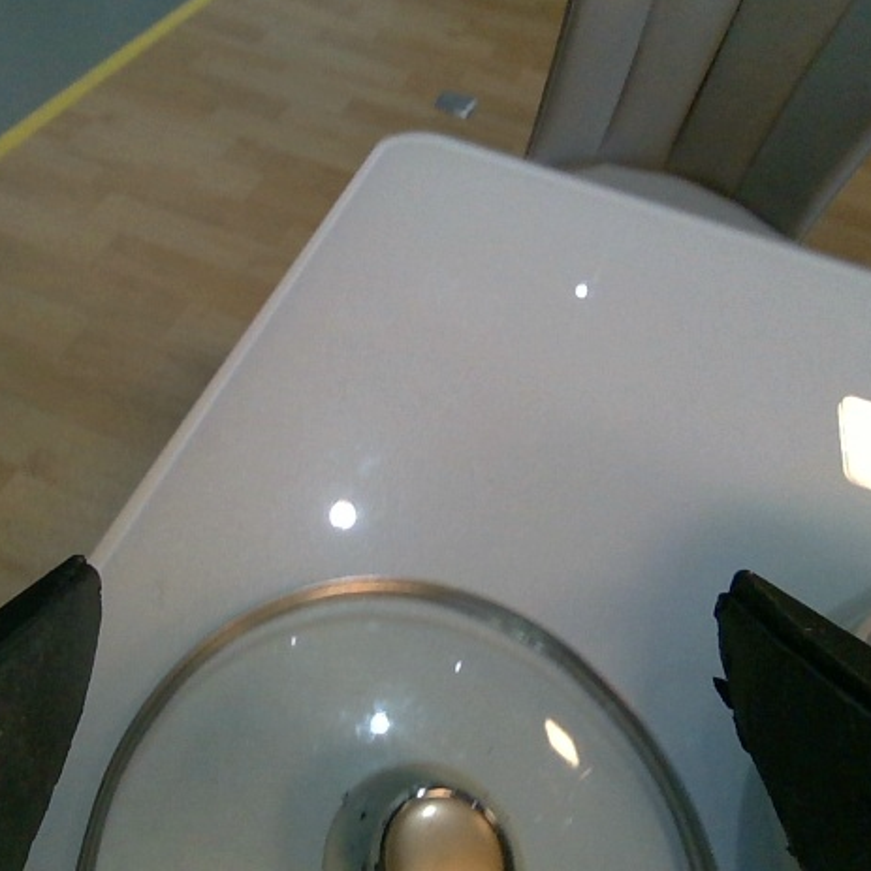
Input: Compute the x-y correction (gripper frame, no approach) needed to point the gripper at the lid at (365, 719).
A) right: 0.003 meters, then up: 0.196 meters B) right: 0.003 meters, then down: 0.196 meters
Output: B
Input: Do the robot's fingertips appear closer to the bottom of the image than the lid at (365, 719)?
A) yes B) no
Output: B
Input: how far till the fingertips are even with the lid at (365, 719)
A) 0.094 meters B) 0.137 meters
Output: B
